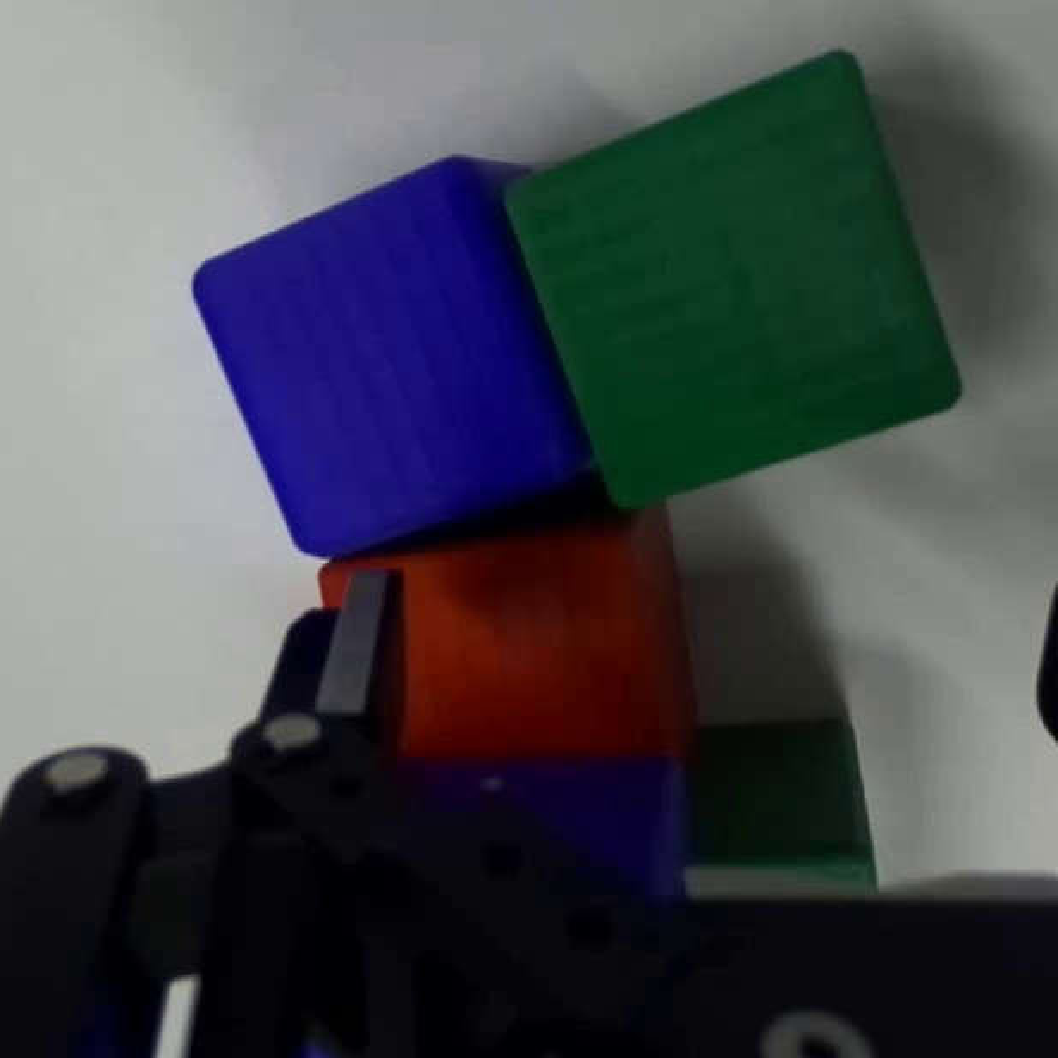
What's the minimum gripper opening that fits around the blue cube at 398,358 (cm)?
roughly 4.9 cm

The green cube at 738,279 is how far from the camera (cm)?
roughly 16.0 cm

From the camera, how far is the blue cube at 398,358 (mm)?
roughly 174 mm

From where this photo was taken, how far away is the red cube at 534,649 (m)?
roughly 0.178 m

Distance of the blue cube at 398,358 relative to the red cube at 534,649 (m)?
roughly 0.048 m

